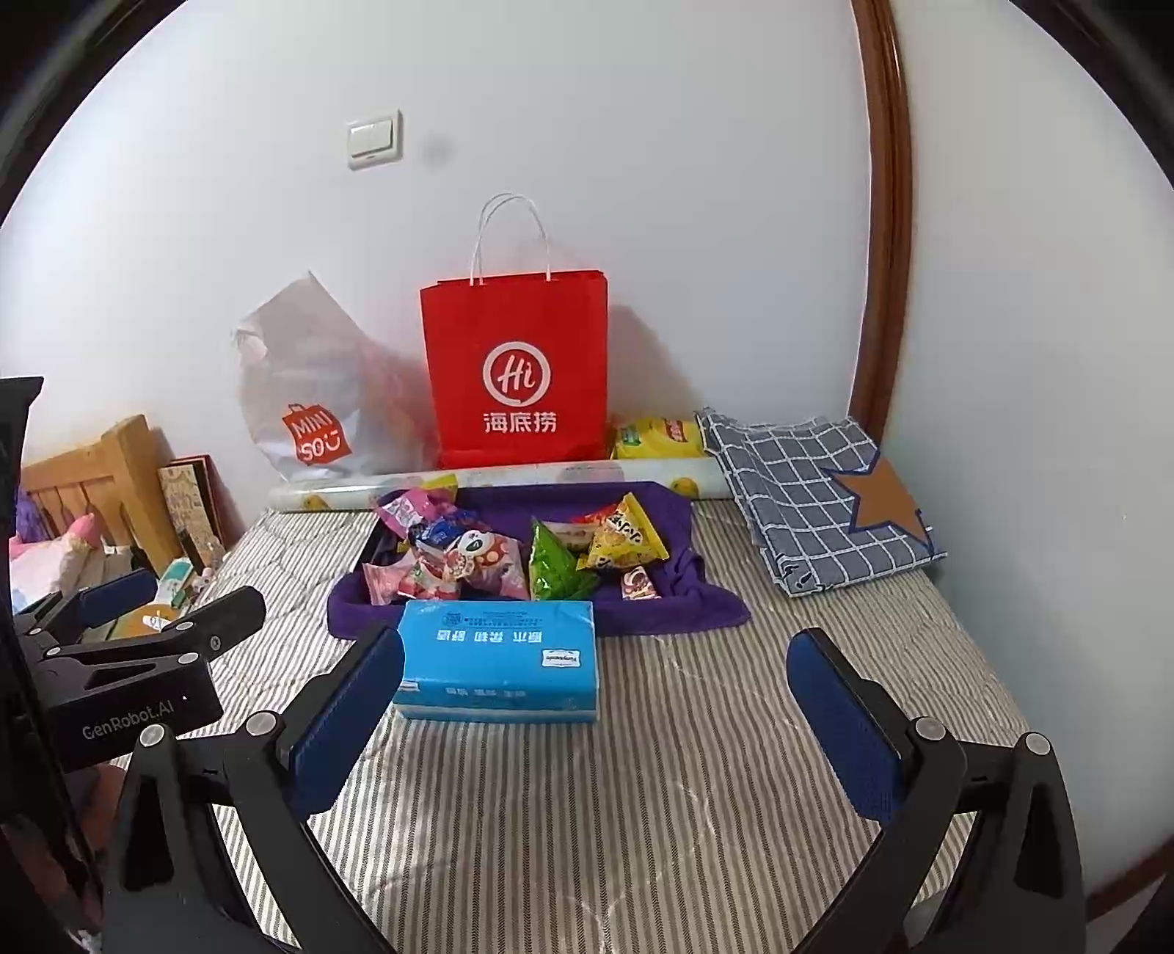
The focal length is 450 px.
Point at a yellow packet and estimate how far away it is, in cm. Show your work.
Pixel: (625, 541)
Endpoints: (577, 564), (652, 523)
Size in pixels = sqrt((652 - 577)**2 + (564 - 523)**2) = 85 px
Physical size ~ 8.2 cm
Depth = focal length * physical size / size in pixels = 450 * 8.2 / 85 = 43.4 cm
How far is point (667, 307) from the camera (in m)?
0.621
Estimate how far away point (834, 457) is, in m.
0.581
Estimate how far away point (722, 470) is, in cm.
57.2
